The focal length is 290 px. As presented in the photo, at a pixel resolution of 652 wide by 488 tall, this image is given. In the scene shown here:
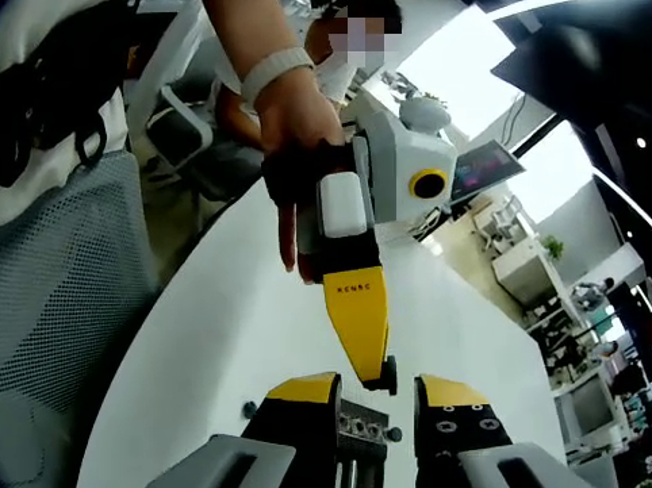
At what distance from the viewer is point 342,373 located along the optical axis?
360 millimetres

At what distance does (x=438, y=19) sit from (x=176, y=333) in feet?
14.152

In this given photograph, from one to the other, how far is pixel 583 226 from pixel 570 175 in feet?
3.462

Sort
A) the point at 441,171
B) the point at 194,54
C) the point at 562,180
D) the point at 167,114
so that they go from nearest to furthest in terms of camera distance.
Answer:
the point at 441,171 → the point at 194,54 → the point at 167,114 → the point at 562,180

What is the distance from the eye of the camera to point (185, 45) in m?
0.649

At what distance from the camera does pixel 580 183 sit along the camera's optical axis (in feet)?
10.908

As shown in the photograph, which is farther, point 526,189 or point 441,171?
point 526,189

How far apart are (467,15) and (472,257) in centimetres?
338.9

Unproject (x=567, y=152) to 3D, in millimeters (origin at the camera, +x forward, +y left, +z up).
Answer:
(3192, -3778, 1495)

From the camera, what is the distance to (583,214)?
3.494 meters

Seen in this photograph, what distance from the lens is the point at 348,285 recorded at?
0.427 ft

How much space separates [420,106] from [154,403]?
0.339 metres

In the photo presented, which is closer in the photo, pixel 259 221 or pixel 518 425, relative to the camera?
pixel 259 221

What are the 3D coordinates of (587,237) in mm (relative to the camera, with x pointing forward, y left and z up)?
(3600, -4698, 103)

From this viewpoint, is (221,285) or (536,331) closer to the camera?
(221,285)

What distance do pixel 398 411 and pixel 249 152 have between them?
2.745 ft

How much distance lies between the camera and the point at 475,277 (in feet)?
9.656

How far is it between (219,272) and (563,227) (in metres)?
5.427

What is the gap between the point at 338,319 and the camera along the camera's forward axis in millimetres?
128

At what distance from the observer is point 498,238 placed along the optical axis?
12.713ft

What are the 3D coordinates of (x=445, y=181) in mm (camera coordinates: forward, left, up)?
(186, -83, 44)

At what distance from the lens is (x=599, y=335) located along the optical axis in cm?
233.3

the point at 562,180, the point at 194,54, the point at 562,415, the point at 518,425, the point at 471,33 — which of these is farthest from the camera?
the point at 562,180
